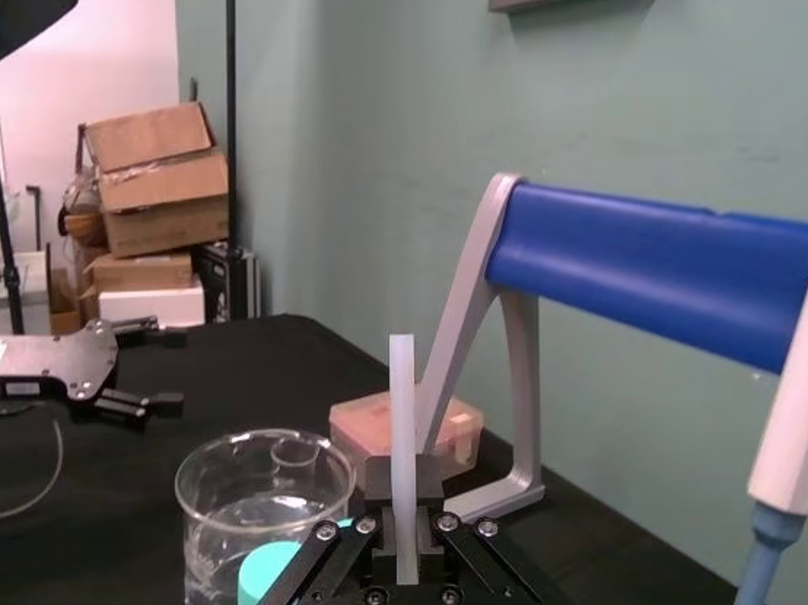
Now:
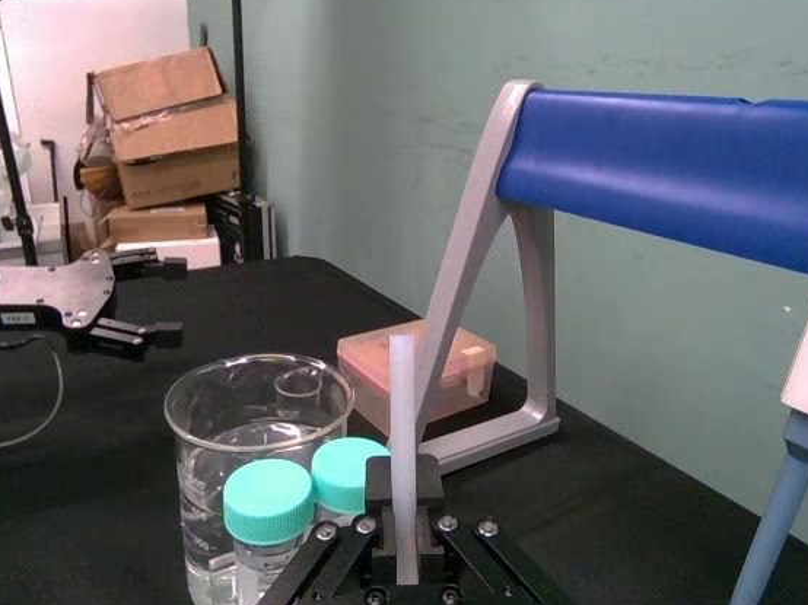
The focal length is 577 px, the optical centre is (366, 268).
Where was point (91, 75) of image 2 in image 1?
[82, 126]
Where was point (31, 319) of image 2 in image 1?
[35, 390]
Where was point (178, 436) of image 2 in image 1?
[186, 514]
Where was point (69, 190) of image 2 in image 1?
[52, 236]
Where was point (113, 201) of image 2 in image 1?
[97, 249]
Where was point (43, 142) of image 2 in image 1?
[28, 188]
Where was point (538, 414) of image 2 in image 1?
[525, 482]
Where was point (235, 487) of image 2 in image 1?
[246, 572]
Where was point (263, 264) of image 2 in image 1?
[251, 323]
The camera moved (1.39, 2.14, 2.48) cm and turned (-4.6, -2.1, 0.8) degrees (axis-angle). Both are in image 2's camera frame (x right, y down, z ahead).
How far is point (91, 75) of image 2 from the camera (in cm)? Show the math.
In image 1: (82, 126)
Lens distortion: small
Without the rotation = (82, 126) rotated by (4.6, 2.1, -0.8) degrees = (99, 83)
Parallax in x = 99 - 91 = 8 px, too small to triangulate
Estimated depth ≈ 174.5 cm
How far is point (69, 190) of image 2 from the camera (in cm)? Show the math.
In image 1: (52, 236)
Lens distortion: small
Without the rotation = (52, 236) rotated by (4.6, 2.1, -0.8) degrees = (76, 194)
Parallax in x = 76 - 69 = 7 px, too small to triangulate
Estimated depth ≈ 250.7 cm
